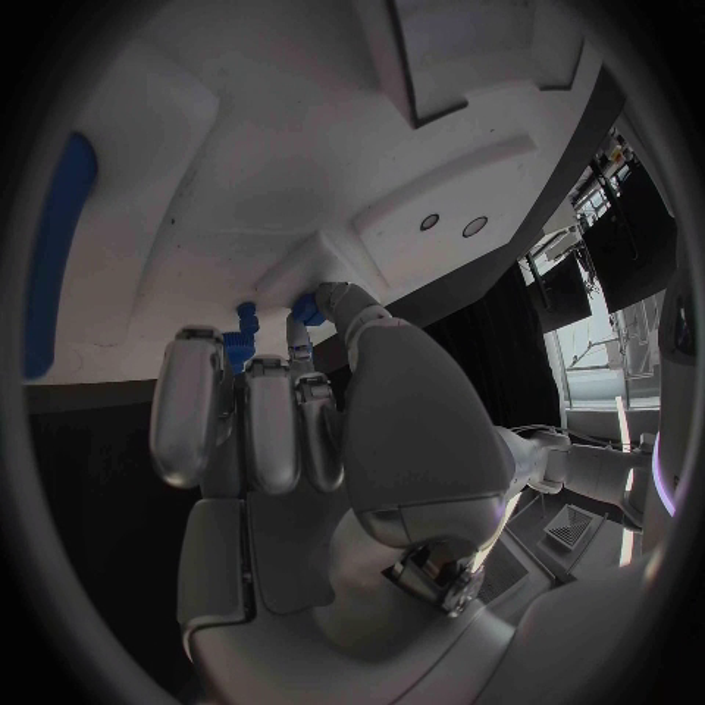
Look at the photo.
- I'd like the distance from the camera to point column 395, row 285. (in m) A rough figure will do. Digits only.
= 0.18
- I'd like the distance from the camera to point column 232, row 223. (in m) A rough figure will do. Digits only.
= 0.07
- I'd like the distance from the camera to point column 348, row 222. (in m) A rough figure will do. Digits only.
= 0.09
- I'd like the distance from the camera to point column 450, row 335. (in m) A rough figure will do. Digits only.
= 1.12
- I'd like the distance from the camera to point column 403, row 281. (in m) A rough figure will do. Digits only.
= 0.18
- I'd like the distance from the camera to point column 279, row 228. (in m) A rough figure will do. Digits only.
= 0.08
